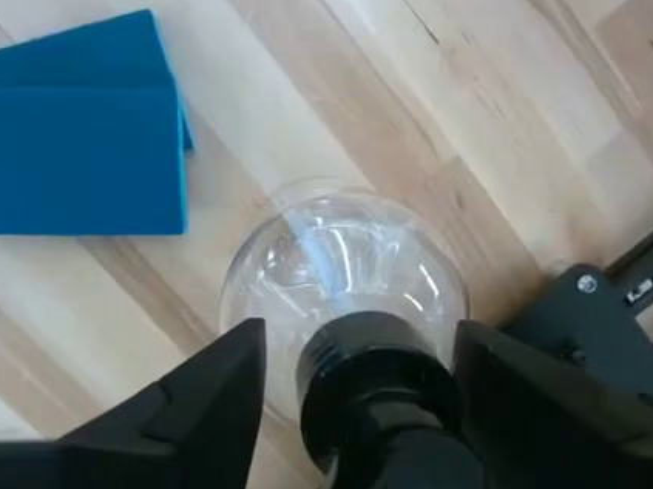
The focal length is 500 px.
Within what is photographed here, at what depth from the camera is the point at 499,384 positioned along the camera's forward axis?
87 millimetres

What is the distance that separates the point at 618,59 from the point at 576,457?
0.251m

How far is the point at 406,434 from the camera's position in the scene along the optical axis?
0.283 feet

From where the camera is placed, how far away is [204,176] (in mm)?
253

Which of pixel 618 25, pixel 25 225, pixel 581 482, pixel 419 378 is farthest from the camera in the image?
pixel 618 25

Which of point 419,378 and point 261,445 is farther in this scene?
point 261,445

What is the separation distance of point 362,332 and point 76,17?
213 mm

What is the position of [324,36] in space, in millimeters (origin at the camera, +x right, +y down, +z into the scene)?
(-1, -100, 244)

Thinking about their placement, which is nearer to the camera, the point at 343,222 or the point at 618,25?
the point at 343,222

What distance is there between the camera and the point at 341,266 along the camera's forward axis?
0.510 ft

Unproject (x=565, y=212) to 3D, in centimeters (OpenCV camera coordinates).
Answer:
(12.6, -1.7, 26.9)

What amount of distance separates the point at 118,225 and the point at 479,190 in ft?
0.585

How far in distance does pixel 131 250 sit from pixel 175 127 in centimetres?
7.5

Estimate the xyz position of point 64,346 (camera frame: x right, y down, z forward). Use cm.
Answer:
(-14.1, 5.5, 26.5)

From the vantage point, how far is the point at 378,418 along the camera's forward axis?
93 mm

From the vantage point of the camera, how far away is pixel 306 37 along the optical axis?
9.57 inches

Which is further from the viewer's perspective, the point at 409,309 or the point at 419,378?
the point at 409,309

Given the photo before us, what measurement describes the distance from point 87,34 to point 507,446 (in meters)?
0.234

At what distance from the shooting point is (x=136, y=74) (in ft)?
0.736

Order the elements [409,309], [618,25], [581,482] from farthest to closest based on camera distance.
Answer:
[618,25], [409,309], [581,482]

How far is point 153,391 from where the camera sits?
0.072 metres

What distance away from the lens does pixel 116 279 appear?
0.260 metres

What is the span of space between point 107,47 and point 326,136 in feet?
0.354
